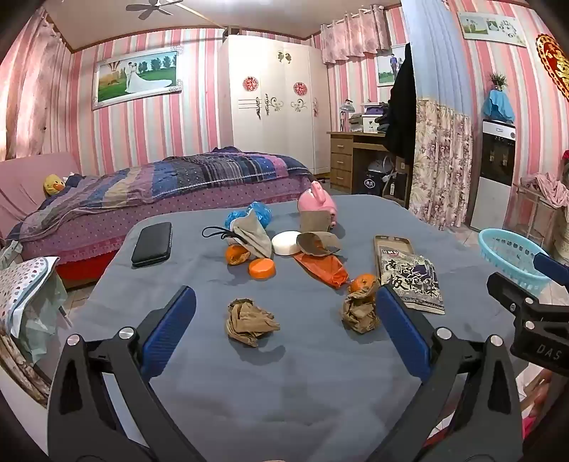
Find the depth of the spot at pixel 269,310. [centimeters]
25.4 cm.
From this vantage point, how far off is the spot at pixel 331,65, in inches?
107.4 in.
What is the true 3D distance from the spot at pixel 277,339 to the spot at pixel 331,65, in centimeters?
372.9 cm.
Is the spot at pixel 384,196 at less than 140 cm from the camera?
No.
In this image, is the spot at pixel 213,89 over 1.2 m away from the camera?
Yes.
